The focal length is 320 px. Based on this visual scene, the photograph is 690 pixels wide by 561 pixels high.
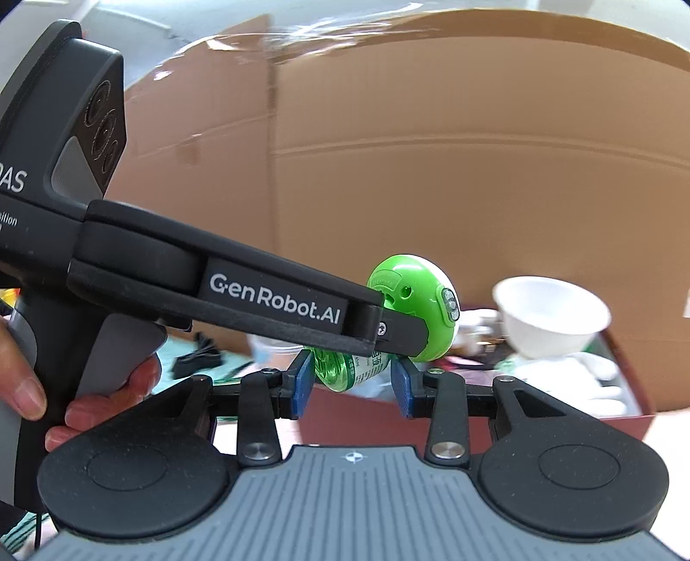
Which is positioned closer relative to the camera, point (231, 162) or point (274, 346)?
point (274, 346)

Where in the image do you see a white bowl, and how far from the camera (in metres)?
(552, 315), 0.296 metres

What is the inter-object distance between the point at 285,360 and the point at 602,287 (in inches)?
14.38

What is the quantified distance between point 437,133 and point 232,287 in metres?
0.32

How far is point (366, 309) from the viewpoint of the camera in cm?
8.6

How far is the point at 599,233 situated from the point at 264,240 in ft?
1.40

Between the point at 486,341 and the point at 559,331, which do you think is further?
the point at 486,341

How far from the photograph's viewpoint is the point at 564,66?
238 mm

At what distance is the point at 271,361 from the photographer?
0.34 meters

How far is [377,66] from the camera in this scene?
1.049 feet

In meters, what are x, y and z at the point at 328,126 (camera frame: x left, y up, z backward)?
(0.029, 0.186, -0.361)

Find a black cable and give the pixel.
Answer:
(199, 354)

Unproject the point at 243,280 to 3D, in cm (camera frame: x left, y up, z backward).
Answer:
(2.2, 0.0, -6.3)

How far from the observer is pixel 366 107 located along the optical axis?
338 mm

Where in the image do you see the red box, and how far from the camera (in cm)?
(367, 425), 21.9 cm

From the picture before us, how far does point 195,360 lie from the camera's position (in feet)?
1.46

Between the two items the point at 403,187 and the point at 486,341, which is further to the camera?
the point at 403,187

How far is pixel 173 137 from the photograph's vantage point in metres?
0.45

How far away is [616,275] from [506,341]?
158 mm

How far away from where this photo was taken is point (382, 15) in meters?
0.30
